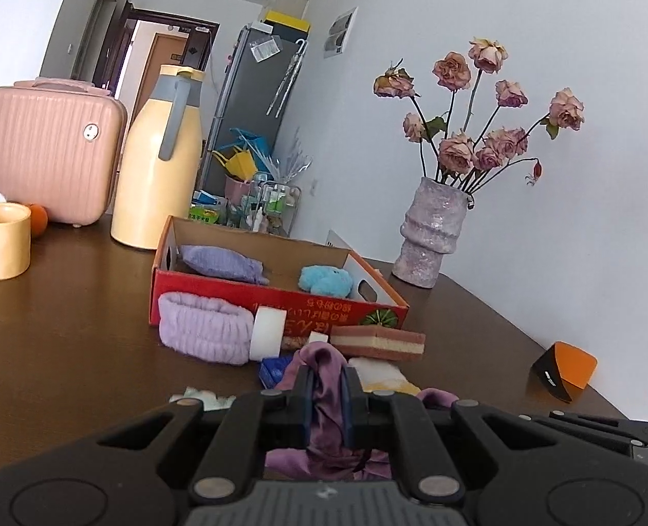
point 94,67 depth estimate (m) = 3.2
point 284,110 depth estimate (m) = 3.1
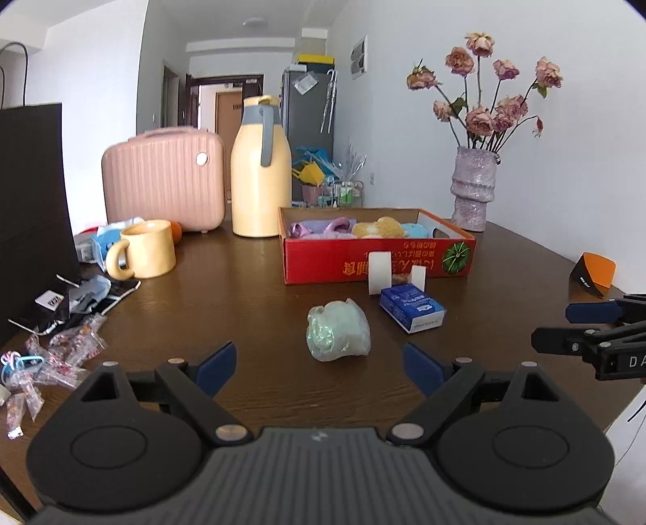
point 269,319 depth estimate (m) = 0.4
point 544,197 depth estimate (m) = 0.7
